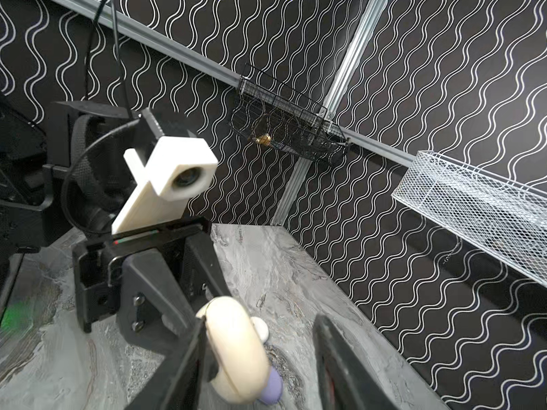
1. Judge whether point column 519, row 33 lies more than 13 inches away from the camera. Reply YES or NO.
YES
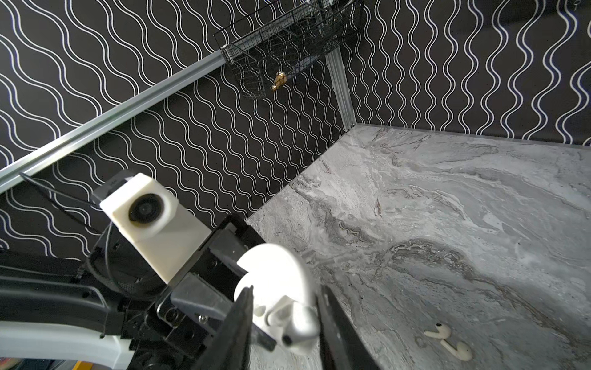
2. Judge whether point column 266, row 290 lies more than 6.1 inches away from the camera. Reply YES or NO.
NO
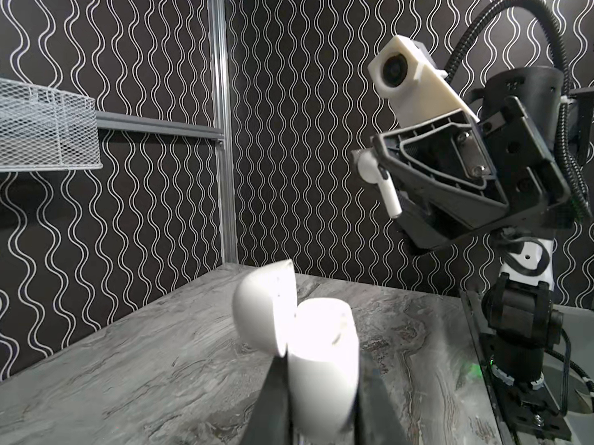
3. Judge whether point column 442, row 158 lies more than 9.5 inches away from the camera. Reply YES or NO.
NO
